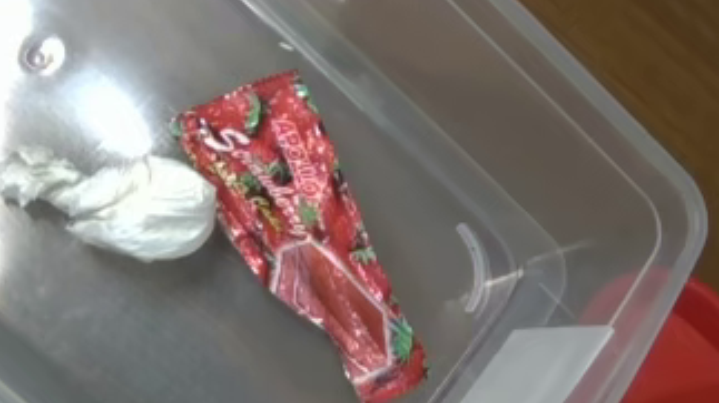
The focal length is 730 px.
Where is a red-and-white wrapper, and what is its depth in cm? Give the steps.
Location: (308, 234)
Endpoints: (253, 272), (361, 223)
Apparent size = sqrt((361 - 253)^2 + (272 - 223)^2) = 119 px
True size ≈ 4.6 cm
Distance = focal length * true size / apparent size = 730 * 4.6 / 119 = 28.2 cm
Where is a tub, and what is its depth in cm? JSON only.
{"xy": [586, 145], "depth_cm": 24.2}
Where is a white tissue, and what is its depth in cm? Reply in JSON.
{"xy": [107, 203], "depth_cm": 24.7}
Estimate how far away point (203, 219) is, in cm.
25.1
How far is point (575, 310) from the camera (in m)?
0.267
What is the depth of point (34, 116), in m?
0.278
